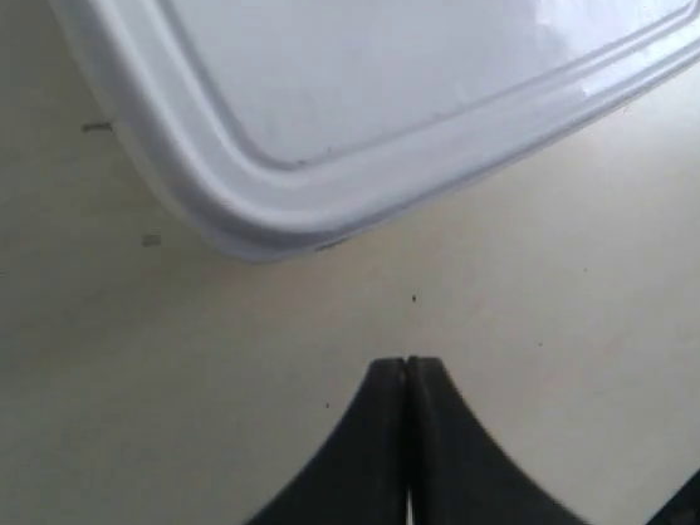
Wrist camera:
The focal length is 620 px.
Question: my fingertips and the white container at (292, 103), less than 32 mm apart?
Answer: no

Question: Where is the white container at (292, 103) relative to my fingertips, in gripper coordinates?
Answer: left 25 mm, up 53 mm, forward 33 mm

